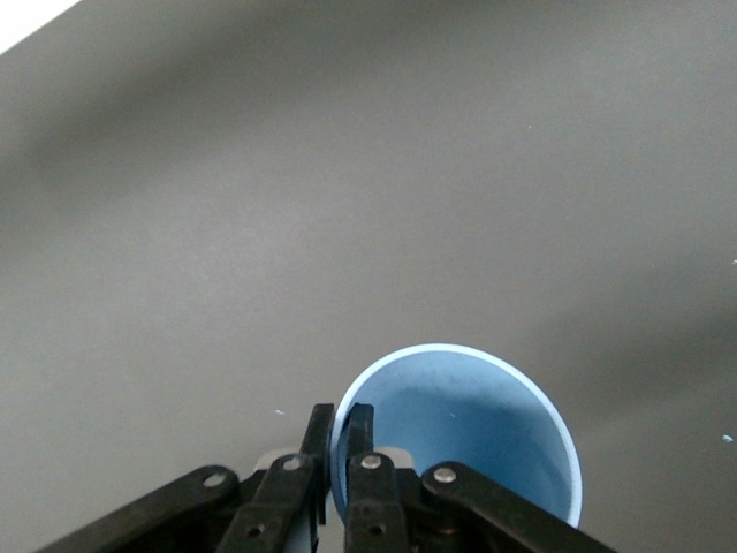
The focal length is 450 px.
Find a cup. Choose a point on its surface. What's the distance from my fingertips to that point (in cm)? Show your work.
Where the fingertips would meet: at (344, 450), depth ≈ 16.4 cm
Cup: at (449, 402), depth ≈ 18.3 cm
Forward = object depth - fingertip depth = 18.3 - 16.4 = 1.9 cm
Right of the fingertips ≈ 4.2 cm
Down from the fingertips ≈ -1.3 cm
Straight-line distance = sqrt(forward^2 + right^2 + down^2) = sqrt(1.9^2 + 4.2^2 + (-1.3)^2) = 4.8 cm
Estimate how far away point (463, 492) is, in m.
0.104
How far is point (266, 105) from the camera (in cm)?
43.3
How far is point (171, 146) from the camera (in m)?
0.453
